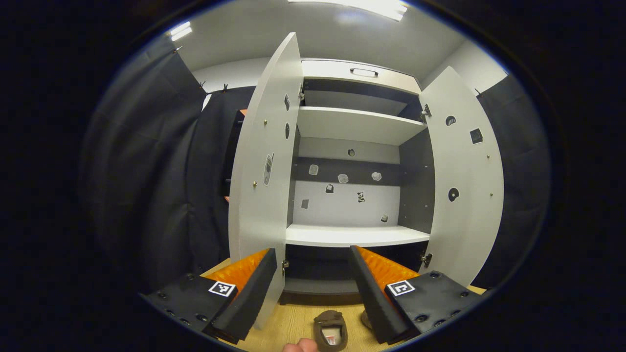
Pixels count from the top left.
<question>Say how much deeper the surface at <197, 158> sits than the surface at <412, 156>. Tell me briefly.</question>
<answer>by 24 cm</answer>
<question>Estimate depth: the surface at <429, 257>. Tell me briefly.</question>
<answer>It's roughly 35 cm from the lens.</answer>
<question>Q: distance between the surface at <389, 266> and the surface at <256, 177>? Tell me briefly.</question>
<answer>19 cm or so.</answer>
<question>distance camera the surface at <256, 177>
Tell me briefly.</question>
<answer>Close to 20 cm.</answer>
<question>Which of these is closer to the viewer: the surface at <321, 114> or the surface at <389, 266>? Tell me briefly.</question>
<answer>The closer one is the surface at <389, 266>.</answer>
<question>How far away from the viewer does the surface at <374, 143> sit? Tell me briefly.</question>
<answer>74 cm, roughly.</answer>
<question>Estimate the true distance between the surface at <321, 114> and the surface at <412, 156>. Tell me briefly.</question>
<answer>44 cm</answer>
